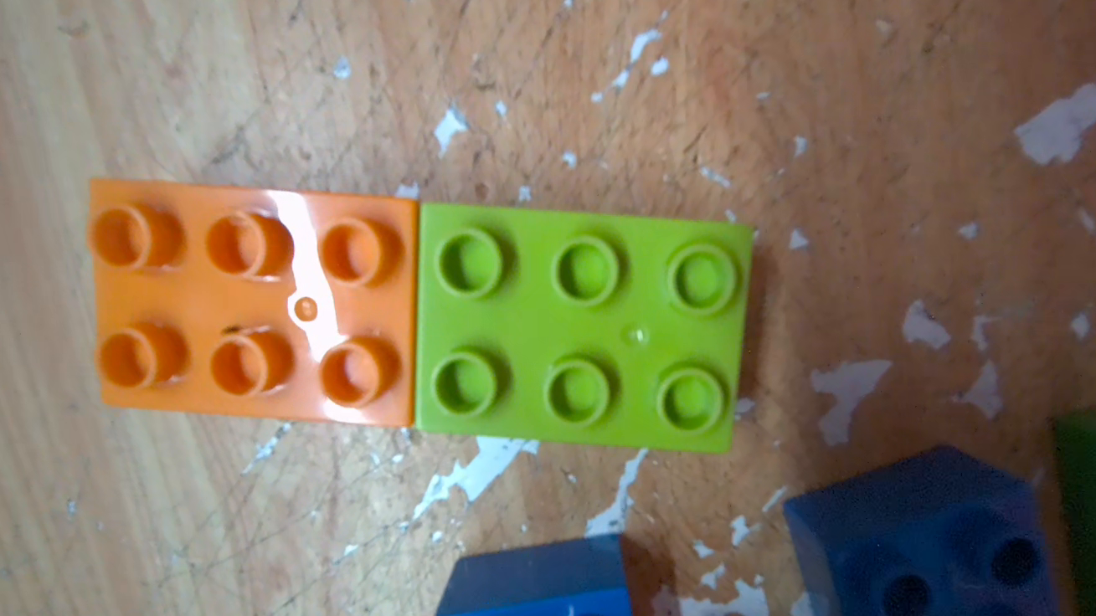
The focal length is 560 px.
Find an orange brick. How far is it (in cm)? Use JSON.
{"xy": [254, 290], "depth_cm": 8.5}
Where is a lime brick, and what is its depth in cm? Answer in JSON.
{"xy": [578, 311], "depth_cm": 8.4}
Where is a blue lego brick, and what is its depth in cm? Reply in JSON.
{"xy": [534, 615], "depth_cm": 8.7}
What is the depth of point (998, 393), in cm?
10.1
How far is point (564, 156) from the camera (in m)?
0.10
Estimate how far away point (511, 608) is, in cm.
8.7
